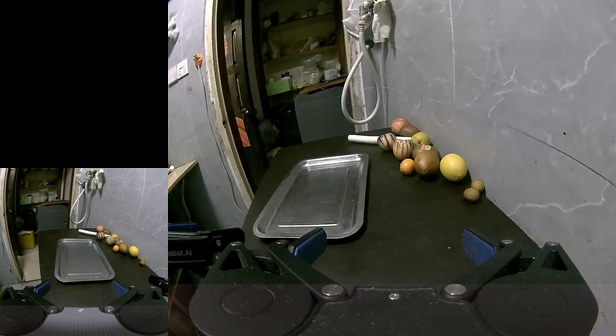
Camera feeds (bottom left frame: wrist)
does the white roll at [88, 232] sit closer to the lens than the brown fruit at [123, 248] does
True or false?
false

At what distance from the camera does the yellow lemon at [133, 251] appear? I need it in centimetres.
That's 44.7 centimetres.

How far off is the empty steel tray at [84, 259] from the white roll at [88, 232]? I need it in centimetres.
Close to 29.2 centimetres.

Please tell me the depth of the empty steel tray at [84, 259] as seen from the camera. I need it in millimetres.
Estimated at 399 millimetres.

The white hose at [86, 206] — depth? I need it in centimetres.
The camera is 86.2 centimetres from the white hose at [86, 206].

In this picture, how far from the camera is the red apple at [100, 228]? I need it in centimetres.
About 69.1 centimetres.

